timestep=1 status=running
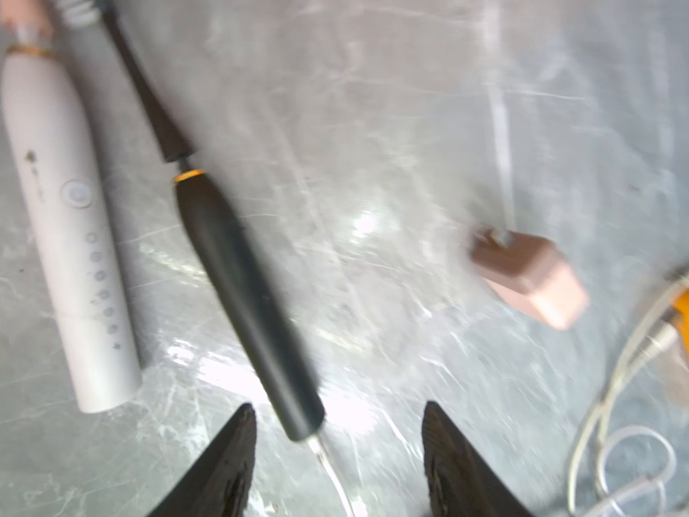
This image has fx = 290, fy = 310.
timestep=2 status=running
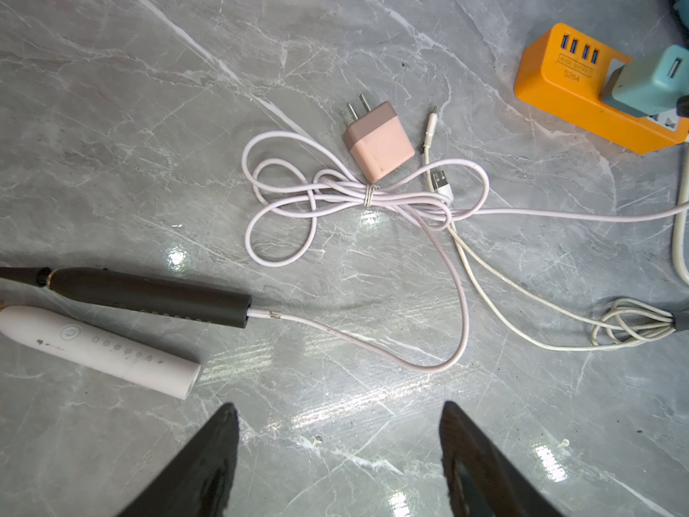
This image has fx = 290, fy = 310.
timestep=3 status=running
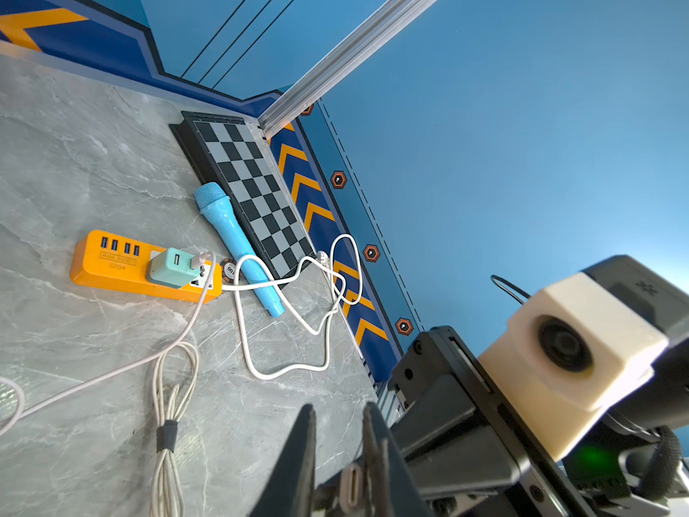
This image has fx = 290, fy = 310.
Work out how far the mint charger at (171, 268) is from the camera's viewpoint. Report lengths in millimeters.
315
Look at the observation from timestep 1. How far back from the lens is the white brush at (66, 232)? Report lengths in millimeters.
113
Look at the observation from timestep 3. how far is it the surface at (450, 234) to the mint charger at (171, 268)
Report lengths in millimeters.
564
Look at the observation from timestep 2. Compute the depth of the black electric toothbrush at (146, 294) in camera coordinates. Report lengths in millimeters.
205
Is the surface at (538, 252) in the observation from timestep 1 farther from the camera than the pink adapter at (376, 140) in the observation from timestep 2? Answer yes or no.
No
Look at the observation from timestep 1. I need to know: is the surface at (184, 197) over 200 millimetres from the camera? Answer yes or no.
No
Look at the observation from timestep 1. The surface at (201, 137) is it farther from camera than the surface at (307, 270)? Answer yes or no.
No
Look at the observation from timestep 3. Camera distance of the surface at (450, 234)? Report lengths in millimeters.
672
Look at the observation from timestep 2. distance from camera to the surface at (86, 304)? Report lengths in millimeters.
218
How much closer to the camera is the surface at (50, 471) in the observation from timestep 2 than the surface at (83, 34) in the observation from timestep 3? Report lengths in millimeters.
157
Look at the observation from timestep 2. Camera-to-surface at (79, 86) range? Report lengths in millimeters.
212
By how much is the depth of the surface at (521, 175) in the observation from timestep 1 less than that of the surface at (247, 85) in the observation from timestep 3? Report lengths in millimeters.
449
